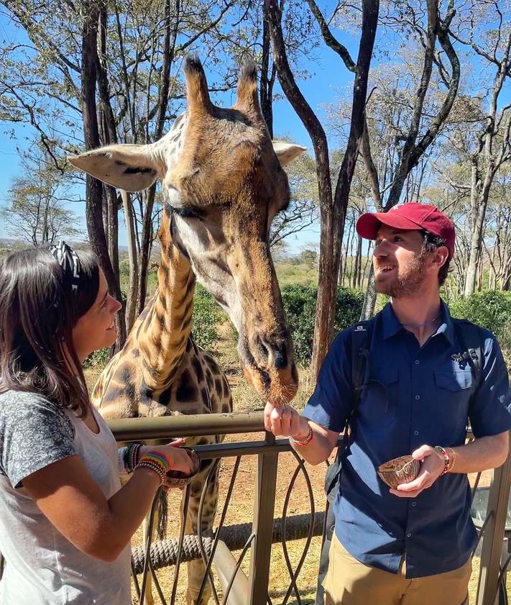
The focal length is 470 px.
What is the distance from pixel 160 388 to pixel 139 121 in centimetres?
849

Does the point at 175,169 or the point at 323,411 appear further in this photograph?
the point at 175,169

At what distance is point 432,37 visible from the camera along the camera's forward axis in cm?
868

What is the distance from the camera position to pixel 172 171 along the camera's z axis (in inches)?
88.8

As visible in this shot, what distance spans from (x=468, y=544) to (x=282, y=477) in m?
5.19

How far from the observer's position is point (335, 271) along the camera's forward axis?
324 inches

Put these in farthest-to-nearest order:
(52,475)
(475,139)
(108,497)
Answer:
1. (475,139)
2. (108,497)
3. (52,475)

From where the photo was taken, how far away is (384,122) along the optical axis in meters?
19.0

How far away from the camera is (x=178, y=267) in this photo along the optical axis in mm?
2605

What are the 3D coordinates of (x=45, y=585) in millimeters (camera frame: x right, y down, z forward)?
(-546, 735, 1231)

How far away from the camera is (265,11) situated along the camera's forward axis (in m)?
7.70

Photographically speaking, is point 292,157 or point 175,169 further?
point 292,157

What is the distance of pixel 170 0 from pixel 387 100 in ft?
40.6

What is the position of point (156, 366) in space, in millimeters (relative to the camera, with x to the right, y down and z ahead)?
(-580, 374, 2768)

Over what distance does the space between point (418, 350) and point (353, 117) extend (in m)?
7.28

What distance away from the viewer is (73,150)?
11570 millimetres

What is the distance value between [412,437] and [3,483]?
1.32 m

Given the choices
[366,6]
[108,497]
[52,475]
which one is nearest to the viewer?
[52,475]

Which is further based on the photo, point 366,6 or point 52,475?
point 366,6

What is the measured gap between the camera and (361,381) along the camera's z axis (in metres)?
1.79

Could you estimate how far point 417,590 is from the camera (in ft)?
5.67

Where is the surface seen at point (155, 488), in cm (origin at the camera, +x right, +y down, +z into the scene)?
(-27, 51, 129)

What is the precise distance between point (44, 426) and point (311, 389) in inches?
312
